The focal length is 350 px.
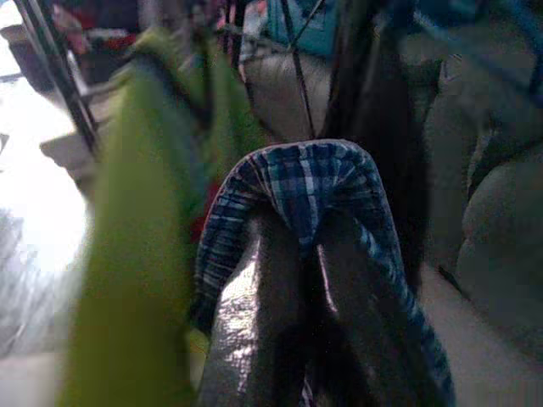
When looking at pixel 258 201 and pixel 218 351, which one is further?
pixel 258 201

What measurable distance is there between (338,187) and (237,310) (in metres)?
0.042

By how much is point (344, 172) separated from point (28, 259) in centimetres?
129.5

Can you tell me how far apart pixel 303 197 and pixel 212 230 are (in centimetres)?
3.3

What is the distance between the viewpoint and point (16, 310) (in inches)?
37.05

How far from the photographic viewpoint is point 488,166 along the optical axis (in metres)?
0.659

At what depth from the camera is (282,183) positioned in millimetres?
80

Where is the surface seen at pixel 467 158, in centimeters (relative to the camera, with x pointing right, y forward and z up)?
(38.4, 69.5, 8.8)

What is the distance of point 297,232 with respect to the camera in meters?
0.080

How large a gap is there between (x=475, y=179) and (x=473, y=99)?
0.519 feet

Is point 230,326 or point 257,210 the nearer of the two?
point 230,326

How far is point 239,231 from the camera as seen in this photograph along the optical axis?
0.095 meters

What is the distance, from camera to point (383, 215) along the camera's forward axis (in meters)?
0.103

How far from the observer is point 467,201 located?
722mm

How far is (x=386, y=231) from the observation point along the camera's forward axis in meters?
0.106

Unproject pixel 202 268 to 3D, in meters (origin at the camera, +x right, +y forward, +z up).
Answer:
(-0.023, 0.108, -0.021)

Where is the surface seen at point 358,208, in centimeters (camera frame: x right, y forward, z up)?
(2.3, 9.6, -0.1)

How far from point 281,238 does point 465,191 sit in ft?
2.504

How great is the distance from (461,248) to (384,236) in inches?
30.64

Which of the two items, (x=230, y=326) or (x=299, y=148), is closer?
(x=230, y=326)

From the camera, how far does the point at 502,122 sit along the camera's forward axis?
61.3 centimetres
